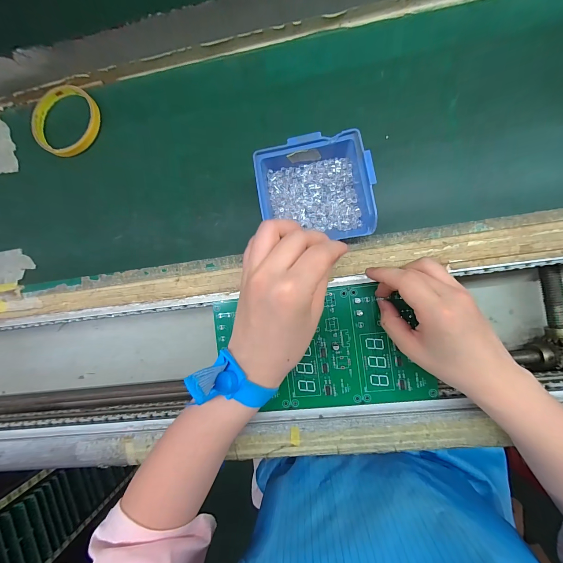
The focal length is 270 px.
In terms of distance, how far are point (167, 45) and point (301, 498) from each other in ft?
1.59

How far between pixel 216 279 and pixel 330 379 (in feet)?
0.54

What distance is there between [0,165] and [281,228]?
39.8cm

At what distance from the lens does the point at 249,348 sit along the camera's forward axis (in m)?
0.20

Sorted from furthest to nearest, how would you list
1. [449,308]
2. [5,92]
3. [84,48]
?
[5,92] > [84,48] > [449,308]

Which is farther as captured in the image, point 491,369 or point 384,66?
point 384,66

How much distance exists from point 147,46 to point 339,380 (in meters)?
0.41

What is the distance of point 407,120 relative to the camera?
0.28 metres

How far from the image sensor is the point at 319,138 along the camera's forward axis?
0.25 meters

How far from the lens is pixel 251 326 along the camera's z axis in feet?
0.64

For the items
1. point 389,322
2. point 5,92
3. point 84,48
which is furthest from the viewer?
point 5,92

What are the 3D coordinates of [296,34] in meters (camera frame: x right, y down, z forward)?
(0.016, -0.273, 0.302)

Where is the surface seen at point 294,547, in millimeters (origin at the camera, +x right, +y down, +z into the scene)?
(10, 204, 210)

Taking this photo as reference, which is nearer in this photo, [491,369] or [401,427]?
[491,369]

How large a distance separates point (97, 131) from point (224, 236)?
208 millimetres

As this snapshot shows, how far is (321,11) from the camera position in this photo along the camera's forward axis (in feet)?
0.92

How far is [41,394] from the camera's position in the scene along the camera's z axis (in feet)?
1.47

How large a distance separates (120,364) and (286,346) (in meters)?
0.38

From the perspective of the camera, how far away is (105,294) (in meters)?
0.32

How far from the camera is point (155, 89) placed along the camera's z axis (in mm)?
324

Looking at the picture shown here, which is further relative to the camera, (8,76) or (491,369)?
(8,76)

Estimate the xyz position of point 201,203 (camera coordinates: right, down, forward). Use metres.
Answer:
(-0.091, -0.088, 0.311)

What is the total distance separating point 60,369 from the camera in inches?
18.93
